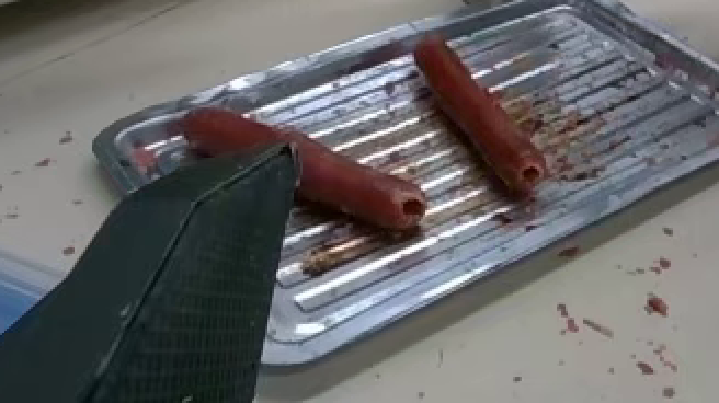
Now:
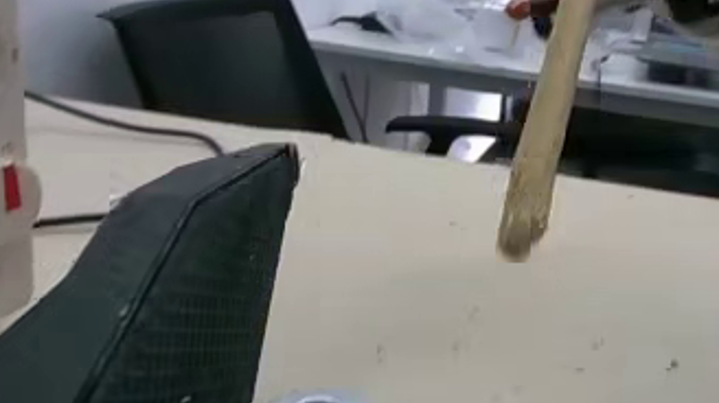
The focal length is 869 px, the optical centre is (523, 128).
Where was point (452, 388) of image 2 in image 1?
[689, 6]
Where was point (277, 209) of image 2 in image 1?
on the gripper
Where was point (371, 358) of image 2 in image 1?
out of view
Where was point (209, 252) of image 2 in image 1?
on the gripper
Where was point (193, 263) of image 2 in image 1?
on the gripper
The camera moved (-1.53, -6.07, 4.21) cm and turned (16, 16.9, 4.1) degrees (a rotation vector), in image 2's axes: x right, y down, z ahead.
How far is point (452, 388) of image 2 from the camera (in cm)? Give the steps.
Match in image 1: (689, 6)
Lens distortion: small
Without the rotation = (689, 6) rotated by (-16, -16.9, -4.1) degrees = (429, 250)
Disparity in y = 250 - 388 = -138 px
Pixels from centre = 250 - 128 = 122 px
Depth = (focal length · move down - pixels from centre · move ahead) / disparity = (869 · (-6.07) - 122 · 4.21) / (-138) = (-5274.83 - 513.62) / (-138) = -5788.45 / (-138) = 41.9 cm
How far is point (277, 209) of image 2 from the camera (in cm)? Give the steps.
Match in image 1: it moves with the camera, so can't triangulate
Estimated depth ≈ 9.6 cm
